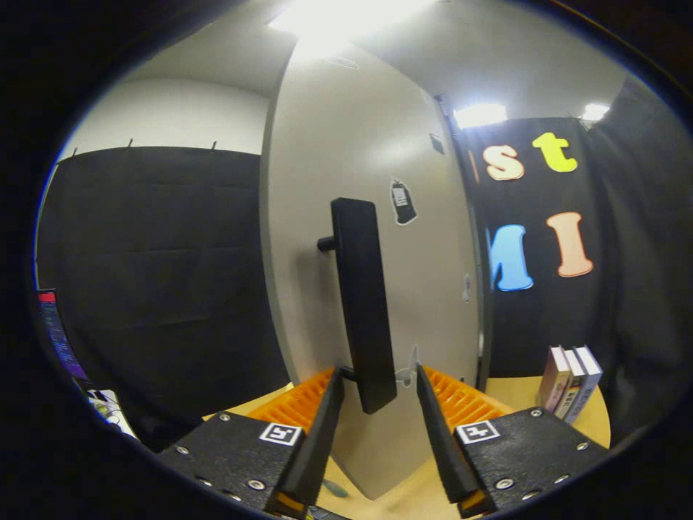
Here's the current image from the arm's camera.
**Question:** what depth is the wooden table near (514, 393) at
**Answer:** 46.7cm.

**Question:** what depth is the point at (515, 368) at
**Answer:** 71.9cm.

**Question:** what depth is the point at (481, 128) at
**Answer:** 89.8cm.

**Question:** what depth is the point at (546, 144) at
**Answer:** 69.1cm.

